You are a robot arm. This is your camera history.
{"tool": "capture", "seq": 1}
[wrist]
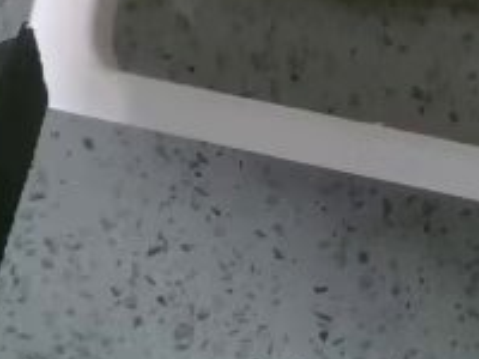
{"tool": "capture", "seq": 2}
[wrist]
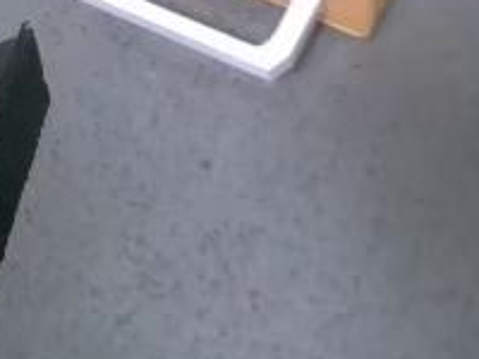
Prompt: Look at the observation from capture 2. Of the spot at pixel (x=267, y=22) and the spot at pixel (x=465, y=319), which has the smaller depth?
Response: Of the spot at pixel (x=465, y=319) and the spot at pixel (x=267, y=22), the one nearer the lens is the spot at pixel (x=465, y=319).

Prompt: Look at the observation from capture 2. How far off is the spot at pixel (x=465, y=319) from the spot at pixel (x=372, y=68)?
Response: Measured in 3D, the distance from the spot at pixel (x=372, y=68) to the spot at pixel (x=465, y=319) is 6.1 inches.

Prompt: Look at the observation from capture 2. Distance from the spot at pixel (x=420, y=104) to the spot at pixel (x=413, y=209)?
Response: The actual distance between the spot at pixel (x=413, y=209) and the spot at pixel (x=420, y=104) is close to 2.5 inches.

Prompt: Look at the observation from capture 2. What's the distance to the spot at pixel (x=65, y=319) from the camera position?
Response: The estimated depth of the spot at pixel (x=65, y=319) from the camera is 17.6 inches.

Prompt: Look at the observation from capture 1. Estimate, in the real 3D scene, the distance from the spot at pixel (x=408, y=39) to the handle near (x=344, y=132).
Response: The direct distance between the spot at pixel (x=408, y=39) and the handle near (x=344, y=132) works out to 2.0 inches.

